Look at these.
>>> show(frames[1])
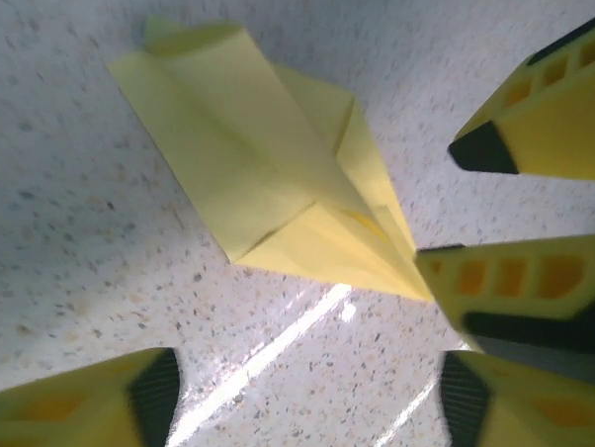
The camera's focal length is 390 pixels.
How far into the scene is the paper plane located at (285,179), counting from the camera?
19.9 cm

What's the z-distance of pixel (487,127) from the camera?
13.0 cm

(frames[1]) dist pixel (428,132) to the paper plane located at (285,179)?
10.8 cm

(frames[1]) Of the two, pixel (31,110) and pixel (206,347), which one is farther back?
Pixel (206,347)

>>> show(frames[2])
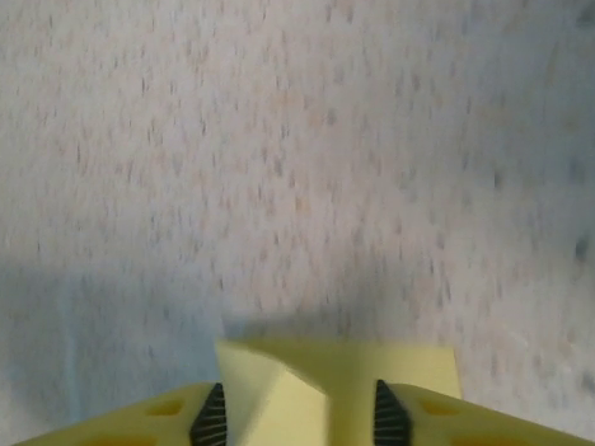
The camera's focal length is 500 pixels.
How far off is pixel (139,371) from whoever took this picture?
25.2 cm

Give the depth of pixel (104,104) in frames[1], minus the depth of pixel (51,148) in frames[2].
-13.7 cm

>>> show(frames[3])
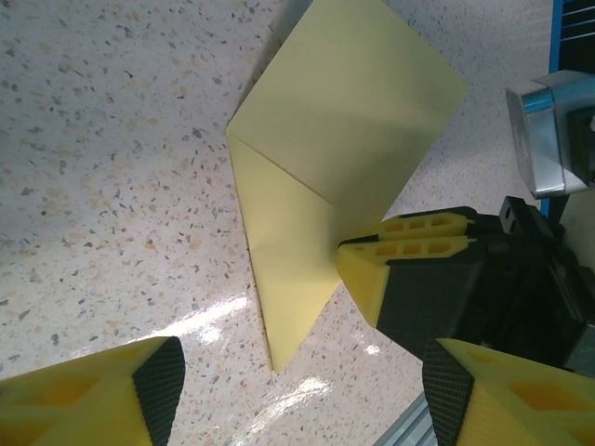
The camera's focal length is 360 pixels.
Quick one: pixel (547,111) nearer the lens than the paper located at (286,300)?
Yes

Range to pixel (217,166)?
16.9 cm

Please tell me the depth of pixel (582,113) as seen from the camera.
11.9 cm

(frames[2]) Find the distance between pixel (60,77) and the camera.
28.5 cm

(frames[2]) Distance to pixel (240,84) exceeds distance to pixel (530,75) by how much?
6.7 cm

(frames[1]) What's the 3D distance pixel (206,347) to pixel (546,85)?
16.8 cm

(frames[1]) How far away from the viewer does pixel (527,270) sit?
8.9 cm

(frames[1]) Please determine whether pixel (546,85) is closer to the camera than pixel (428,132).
Yes

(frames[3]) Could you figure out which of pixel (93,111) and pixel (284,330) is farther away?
Pixel (284,330)

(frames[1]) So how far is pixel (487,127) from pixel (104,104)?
15.1 cm

